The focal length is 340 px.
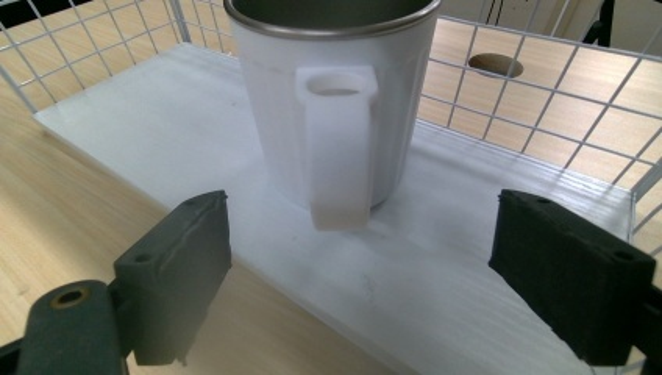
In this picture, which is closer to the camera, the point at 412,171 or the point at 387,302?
the point at 387,302

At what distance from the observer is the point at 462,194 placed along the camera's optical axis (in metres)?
0.194

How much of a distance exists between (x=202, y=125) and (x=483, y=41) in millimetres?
302

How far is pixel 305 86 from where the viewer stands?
4.44 inches

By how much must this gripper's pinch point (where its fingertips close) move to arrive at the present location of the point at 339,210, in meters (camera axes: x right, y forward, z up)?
(-0.006, 0.010, -0.002)

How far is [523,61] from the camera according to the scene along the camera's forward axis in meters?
0.327

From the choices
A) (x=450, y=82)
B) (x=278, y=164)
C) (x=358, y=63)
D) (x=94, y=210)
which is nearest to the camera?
(x=358, y=63)

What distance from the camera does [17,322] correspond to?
0.553ft

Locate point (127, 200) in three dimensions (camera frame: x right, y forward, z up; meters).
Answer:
(-0.134, 0.222, -0.009)

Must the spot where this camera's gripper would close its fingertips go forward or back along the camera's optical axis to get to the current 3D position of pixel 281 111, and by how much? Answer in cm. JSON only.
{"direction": "forward", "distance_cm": 3.0}

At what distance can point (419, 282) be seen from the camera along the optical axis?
159 millimetres

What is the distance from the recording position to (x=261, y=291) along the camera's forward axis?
17.5 cm

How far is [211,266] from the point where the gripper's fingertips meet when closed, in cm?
4.9

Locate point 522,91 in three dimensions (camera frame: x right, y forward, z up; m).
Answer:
(0.165, 0.290, 0.082)

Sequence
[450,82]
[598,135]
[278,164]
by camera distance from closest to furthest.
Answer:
[278,164]
[598,135]
[450,82]

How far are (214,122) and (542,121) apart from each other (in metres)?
0.249

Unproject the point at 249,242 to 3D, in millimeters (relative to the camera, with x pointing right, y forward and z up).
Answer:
(-42, 177, -29)

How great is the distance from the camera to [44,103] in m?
0.312

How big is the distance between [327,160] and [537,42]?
1.162 feet

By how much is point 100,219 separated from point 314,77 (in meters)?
0.179

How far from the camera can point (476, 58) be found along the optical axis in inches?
13.39

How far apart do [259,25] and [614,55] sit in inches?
14.47

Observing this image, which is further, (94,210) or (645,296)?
(94,210)

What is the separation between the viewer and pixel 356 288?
0.158 m

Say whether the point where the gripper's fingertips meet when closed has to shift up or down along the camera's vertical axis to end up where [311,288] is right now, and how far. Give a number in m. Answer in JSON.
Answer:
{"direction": "down", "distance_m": 0.041}

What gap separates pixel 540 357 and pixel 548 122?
189mm
